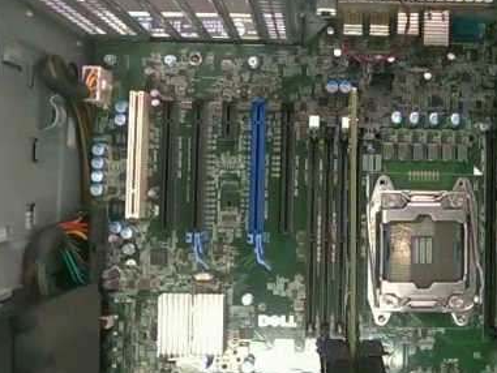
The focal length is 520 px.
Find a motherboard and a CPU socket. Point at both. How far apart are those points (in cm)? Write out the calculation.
Motherboard: pixel (337, 138), depth ≈ 35.9 cm
CPU socket: pixel (424, 266), depth ≈ 35.6 cm
Difference in the image plane ≈ 10.7 cm
Depth difference = 35.9 - 35.6 = 0.3 cm
Distance = √(difference in the image plane² + depth difference²) = √(10.7² + 0.3²) = 10.7 cm
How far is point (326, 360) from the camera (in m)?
0.124
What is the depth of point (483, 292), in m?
0.359
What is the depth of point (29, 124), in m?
0.292
